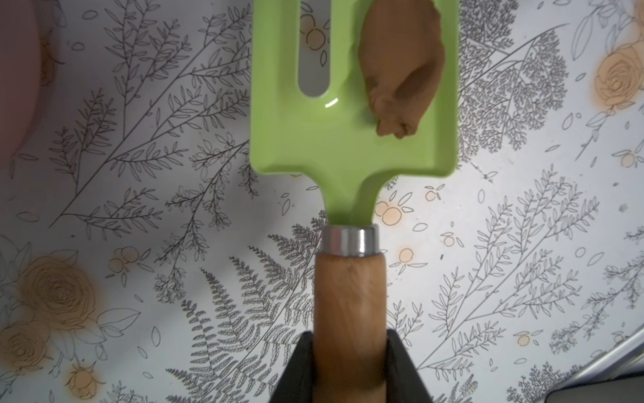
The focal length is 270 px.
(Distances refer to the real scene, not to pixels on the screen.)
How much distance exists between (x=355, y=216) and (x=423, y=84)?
43 mm

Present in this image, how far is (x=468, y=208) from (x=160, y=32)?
0.602 ft

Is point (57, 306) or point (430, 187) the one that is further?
point (57, 306)

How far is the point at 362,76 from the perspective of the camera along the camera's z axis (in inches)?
3.37

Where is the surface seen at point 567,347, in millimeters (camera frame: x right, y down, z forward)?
(161, 90, 167)

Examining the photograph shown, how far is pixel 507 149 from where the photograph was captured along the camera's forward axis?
14.1 cm

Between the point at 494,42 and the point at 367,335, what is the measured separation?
5.74 inches

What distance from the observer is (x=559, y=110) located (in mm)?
135

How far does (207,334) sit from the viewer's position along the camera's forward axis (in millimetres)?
173

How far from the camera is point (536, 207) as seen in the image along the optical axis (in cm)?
14.7

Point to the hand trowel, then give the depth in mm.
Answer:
[352, 146], 88 mm

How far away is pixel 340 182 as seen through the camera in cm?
8.8

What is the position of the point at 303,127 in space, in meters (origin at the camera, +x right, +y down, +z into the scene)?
(-0.006, -0.023, 0.090)

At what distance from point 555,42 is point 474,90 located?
4.7 centimetres

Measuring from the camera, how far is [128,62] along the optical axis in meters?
0.141

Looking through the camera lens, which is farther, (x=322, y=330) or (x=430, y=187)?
(x=430, y=187)

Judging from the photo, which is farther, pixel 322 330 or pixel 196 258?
pixel 196 258

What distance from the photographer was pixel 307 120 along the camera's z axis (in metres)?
0.090
